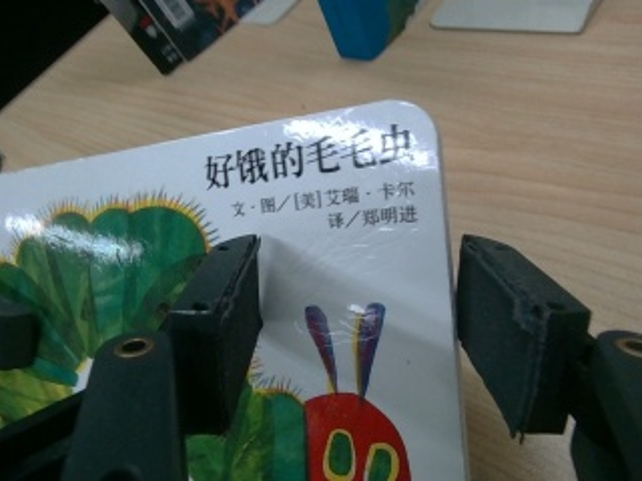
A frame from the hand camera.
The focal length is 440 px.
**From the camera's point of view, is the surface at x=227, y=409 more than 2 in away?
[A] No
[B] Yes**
[B]

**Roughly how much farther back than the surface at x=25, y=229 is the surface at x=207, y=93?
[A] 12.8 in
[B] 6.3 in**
[B]

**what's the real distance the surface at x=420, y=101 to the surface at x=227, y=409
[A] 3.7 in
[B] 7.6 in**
[B]

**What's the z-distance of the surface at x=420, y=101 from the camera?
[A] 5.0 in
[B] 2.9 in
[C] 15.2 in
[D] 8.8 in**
[D]

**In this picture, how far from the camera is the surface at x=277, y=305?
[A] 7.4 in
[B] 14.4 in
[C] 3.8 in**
[C]

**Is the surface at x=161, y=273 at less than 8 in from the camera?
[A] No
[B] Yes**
[B]

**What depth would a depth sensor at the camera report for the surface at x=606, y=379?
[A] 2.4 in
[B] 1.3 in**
[A]

